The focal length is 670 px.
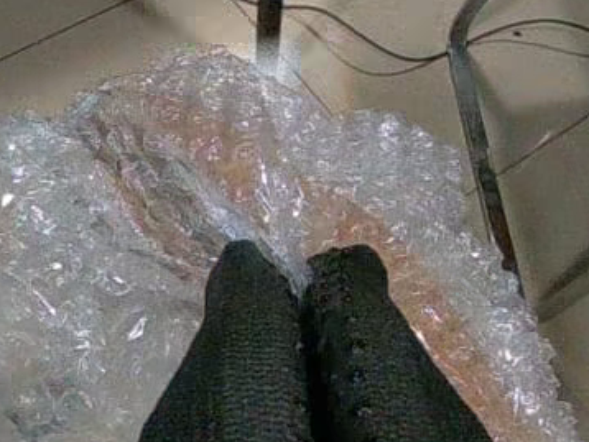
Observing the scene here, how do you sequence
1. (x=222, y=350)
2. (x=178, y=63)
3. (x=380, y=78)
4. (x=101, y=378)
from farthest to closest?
(x=380, y=78)
(x=178, y=63)
(x=101, y=378)
(x=222, y=350)

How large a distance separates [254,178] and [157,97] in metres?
0.029

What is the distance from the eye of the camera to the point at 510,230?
35.34 inches

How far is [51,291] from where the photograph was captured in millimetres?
114

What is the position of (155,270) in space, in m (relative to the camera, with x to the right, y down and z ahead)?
(-0.024, 0.009, 0.116)

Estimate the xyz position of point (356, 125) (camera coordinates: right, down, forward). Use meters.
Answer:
(0.013, -0.020, 0.143)

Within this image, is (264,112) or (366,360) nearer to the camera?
(366,360)

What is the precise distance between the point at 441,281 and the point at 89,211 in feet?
0.220

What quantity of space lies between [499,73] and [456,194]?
0.911 m

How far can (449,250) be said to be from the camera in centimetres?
13.3

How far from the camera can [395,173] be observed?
13.8 cm

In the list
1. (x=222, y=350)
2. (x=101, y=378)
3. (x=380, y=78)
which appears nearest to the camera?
(x=222, y=350)

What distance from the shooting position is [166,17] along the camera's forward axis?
985 millimetres

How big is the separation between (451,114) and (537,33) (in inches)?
7.91

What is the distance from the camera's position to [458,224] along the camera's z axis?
0.139 meters

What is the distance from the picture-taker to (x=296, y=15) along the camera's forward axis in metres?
1.008

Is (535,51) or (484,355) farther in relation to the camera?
(535,51)

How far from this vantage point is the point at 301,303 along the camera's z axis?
9.3cm

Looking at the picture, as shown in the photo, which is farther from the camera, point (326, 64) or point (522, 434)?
point (326, 64)

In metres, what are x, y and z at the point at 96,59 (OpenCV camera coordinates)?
(-0.287, -0.233, 0.945)

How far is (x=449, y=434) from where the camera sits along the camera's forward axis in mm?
63

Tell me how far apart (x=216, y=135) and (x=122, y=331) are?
0.041m

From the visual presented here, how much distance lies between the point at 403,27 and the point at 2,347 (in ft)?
3.211
